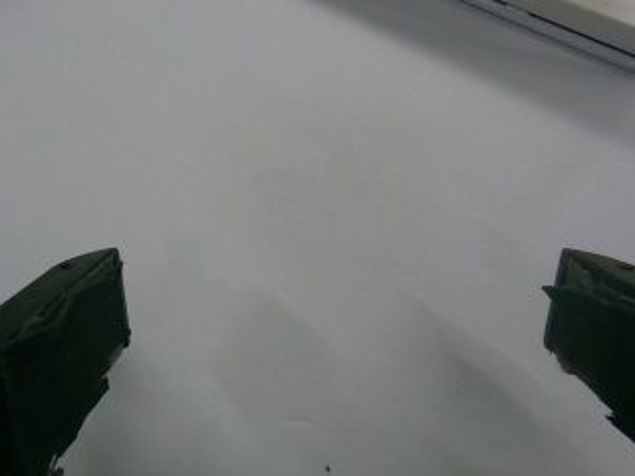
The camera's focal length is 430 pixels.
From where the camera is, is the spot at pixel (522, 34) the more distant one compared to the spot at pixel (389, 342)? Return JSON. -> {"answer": true}
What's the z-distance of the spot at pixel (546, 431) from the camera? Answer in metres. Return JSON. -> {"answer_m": 0.111}
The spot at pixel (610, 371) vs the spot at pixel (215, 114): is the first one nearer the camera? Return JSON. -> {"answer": true}
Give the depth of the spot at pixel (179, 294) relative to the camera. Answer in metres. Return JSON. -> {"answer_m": 0.128}
